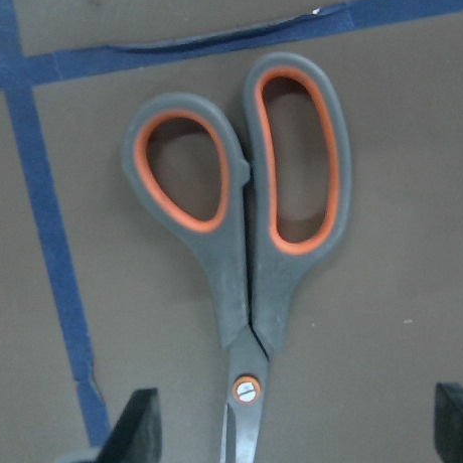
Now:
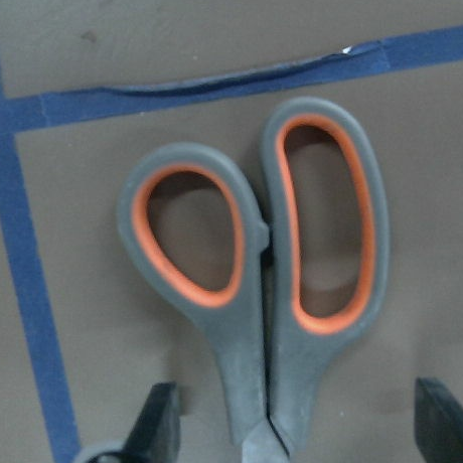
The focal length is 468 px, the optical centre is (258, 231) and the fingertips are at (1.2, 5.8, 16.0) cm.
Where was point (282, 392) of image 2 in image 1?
[261, 303]
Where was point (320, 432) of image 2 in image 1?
[295, 336]
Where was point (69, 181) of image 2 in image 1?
[80, 127]
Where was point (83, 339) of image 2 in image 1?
[93, 261]
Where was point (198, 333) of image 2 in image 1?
[191, 254]
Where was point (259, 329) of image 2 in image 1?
[241, 250]
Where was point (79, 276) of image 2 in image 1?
[89, 208]
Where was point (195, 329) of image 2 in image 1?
[188, 251]
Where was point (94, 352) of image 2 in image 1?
[103, 273]
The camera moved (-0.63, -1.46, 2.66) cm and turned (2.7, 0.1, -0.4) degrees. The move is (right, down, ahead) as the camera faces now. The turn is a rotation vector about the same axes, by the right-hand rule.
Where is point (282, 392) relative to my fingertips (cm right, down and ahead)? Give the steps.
Same point in image 1: (261, 303)
Lens distortion: small
Without the rotation = (261, 303) rotated by (-2.7, -0.1, 0.4) degrees = (260, 326)
Parallax in y = 326 − 392 = -66 px
Pixels from centre = 326 − 231 = 95 px
Depth = (focal length × move down − pixels from centre × move ahead) / parallax = (468 × (-1.46) − 95 × 2.66) / (-66) = (-683.28 − 252.7) / (-66) = -935.98 / (-66) = 14.2 cm
Right of the camera = (x − centre x) × depth / focal length = (282 − 258) × 14.2 / 468 = 0.7 cm
Down from the camera = (y − centre y) × depth / focal length = (392 − 231) × 14.2 / 468 = 4.9 cm
From the fingertips = (right, down, depth) − fingertips = (0.7, 4.9, 14.2) − (1.2, 5.8, 16.0) = (-0.5, -0.9, -1.8) cm
Is that point where the fingertips would close? maybe
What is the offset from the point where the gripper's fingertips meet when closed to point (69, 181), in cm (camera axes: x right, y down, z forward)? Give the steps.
Same point in image 1: (80, 127)
Lens distortion: small
Without the rotation = (80, 127) rotated by (-2.7, -0.1, 0.4) degrees = (81, 149)
Parallax in y = 149 − 181 = -32 px
Pixels from centre = 149 − 231 = -82 px
Depth = (focal length × move down − pixels from centre × move ahead) / parallax = (468 × (-1.46) − (-82) × 2.66) / (-32) = (-683.28 − (-218.12)) / (-32) = -465.16 / (-32) = 14.5 cm
Right of the camera = (x − centre x) × depth / focal length = (69 − 258) × 14.5 / 468 = -5.9 cm
Down from the camera = (y − centre y) × depth / focal length = (181 − 231) × 14.5 / 468 = -1.5 cm
From the fingertips = (right, down, depth) − fingertips = (-5.9, -1.5, 14.5) − (1.2, 5.8, 16.0) = (-7.1, -7.3, -1.5) cm
Is that point where the fingertips would close? no
